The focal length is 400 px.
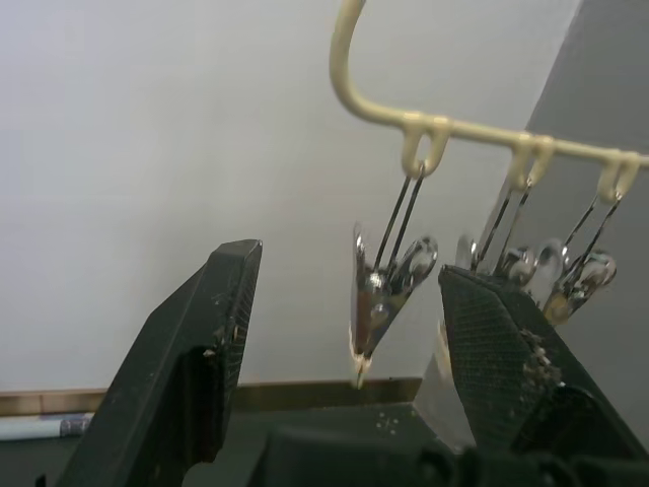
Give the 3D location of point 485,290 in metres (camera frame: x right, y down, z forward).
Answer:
(0.035, 0.010, 0.084)

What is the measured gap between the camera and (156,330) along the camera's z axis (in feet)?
0.22

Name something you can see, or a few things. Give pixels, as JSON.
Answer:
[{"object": "end metal clip", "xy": [380, 288]}]

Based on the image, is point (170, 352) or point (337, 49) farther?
point (337, 49)

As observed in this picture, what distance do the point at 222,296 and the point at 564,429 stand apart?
0.06m

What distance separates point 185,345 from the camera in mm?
63

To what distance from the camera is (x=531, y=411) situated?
6.6cm

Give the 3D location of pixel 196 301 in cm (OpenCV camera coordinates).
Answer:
(-2.2, 1.0, 7.1)

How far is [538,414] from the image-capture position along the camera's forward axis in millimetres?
65

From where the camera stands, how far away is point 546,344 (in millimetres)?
69

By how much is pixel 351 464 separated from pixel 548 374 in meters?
0.04

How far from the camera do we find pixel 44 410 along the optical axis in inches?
34.28

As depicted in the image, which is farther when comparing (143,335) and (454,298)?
(454,298)

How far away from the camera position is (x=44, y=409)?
86.9 cm

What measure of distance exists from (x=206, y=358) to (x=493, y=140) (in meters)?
0.14

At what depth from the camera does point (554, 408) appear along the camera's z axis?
0.06 metres

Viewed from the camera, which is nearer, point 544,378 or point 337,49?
point 544,378

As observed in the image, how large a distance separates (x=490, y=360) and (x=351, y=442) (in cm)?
3.8
